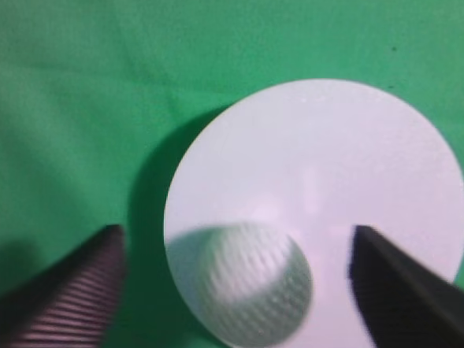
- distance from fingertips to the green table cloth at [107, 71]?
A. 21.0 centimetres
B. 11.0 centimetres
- B
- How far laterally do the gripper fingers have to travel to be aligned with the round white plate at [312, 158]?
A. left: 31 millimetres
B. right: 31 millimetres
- B
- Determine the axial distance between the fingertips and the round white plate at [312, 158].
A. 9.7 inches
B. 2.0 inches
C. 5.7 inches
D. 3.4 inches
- B
